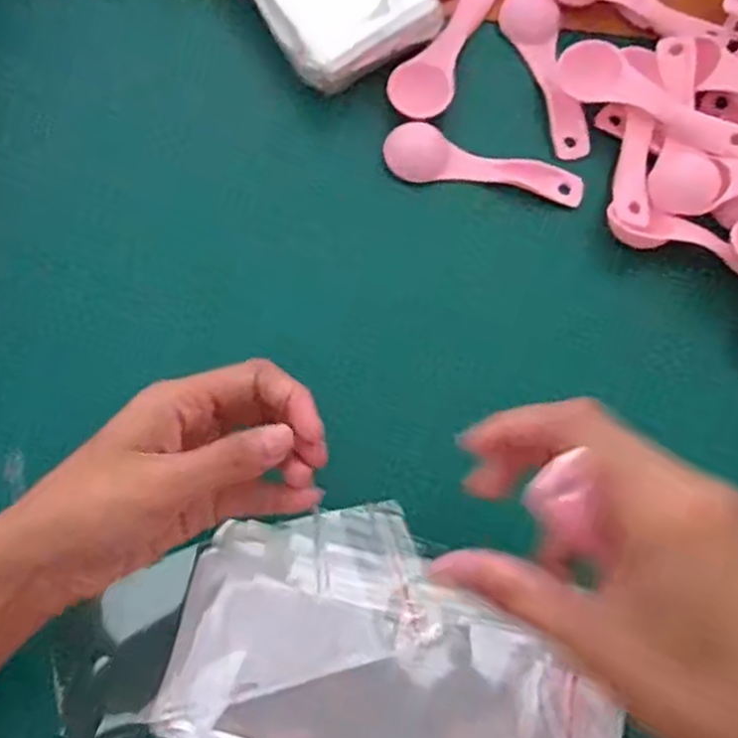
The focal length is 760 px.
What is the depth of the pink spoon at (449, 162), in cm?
43.7
